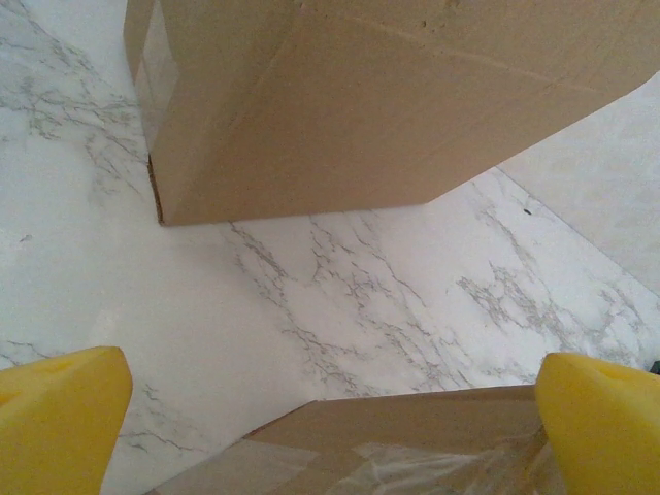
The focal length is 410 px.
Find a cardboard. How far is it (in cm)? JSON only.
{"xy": [287, 107], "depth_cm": 14.3}
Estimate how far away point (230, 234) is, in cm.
25.0
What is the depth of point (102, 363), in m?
0.085
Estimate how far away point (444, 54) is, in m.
0.138
